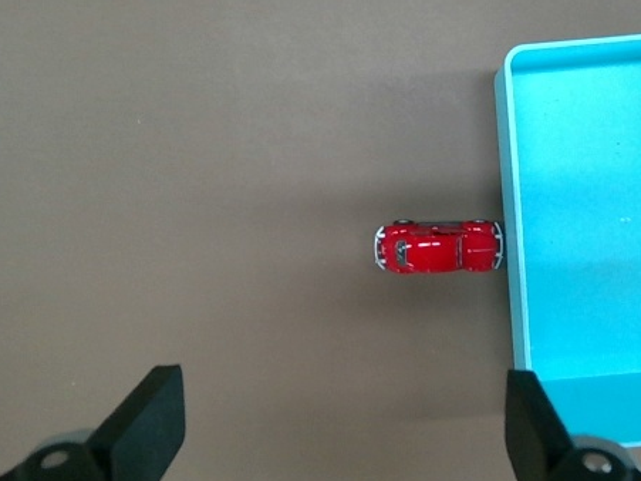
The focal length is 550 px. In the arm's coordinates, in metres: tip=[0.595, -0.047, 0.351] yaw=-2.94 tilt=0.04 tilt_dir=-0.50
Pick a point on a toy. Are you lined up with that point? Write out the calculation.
Toy: pixel (438, 246)
Spot straight below the gripper: (382, 212)
Offset right in the picture ≈ 0.048 m
Offset up in the picture ≈ -0.021 m
Picture right, in the arm's axes = (cos(yaw), sin(yaw)) = (cos(-2.94), sin(-2.94)) = (-0.980, -0.200)
Picture up, in the arm's axes = (-sin(yaw), cos(yaw)) = (0.200, -0.980)
Move = offset right × picture right + offset up × picture up = 0.048 × (-0.980, -0.200) + (-0.021) × (0.200, -0.980) = (-0.051, 0.011) m
New position = tip + move = (0.595, -0.047) + (-0.051, 0.011) = (0.544, -0.036) m
Distance to move = √((-0.051)² + 0.011²) = 0.052 m
Lined up (within 0.02 m)? 0.052 ≥ 0.02, so no
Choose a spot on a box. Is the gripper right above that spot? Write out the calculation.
Box: pixel (638, 209)
Spot straight below the gripper: (382, 212)
Offset right in the picture ≈ 0.237 m
Offset up in the picture ≈ 0.002 m
Picture right, in the arm's axes = (cos(yaw), sin(yaw)) = (cos(-2.94), sin(-2.94)) = (-0.980, -0.200)
Picture up, in the arm's axes = (-sin(yaw), cos(yaw)) = (0.200, -0.980)
Move = offset right × picture right + offset up × picture up = 0.237 × (-0.980, -0.200) + 0.002 × (0.200, -0.980) = (-0.232, -0.049) m
New position = tip + move = (0.595, -0.047) + (-0.232, -0.049) = (0.363, -0.096) m
Distance to move = √((-0.232)² + (-0.049)²) = 0.237 m
Lined up (within 0.02 m)? 0.237 ≥ 0.02, so no
